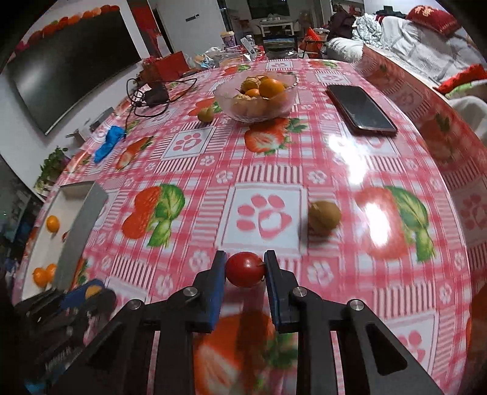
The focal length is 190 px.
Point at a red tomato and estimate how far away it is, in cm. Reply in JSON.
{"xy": [244, 268], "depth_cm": 10.9}
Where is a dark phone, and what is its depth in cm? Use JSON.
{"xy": [357, 107], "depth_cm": 21.5}
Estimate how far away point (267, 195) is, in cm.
17.2
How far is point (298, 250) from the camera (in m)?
0.14
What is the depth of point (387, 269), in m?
0.11
